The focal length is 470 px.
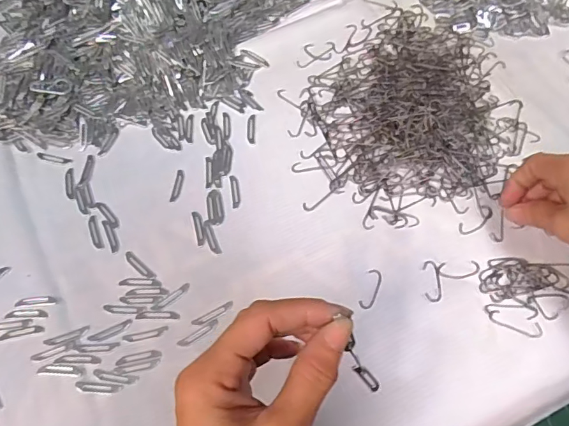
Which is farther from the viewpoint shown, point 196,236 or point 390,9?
point 390,9

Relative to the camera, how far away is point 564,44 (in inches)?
18.18

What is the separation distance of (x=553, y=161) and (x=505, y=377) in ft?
0.517

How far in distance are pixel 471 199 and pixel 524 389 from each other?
153 mm

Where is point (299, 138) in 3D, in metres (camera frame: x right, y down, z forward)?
(0.014, -0.070, 0.435)

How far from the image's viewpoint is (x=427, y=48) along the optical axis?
18.23 inches

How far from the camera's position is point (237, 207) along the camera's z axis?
0.410 meters

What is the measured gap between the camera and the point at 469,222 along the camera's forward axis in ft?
1.290

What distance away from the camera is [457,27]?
1.549ft

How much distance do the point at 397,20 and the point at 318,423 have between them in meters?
0.393

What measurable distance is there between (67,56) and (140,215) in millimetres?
185

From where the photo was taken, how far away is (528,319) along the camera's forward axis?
1.170 feet

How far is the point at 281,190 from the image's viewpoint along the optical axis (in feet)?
1.360

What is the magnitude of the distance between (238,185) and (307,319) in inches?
8.61

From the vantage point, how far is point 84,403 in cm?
34.7

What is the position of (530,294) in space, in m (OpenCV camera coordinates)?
(0.191, 0.064, 0.364)

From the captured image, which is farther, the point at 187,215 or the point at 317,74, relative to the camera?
the point at 317,74

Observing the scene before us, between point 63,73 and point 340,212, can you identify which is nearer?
point 340,212

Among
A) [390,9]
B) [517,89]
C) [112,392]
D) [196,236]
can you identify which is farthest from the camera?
[390,9]

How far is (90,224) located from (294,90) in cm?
22.5

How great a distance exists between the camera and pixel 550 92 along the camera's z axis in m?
0.440

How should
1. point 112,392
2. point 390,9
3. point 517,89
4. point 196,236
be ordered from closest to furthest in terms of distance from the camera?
1. point 112,392
2. point 196,236
3. point 517,89
4. point 390,9

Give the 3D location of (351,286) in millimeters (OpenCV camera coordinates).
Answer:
(53, 58, 374)
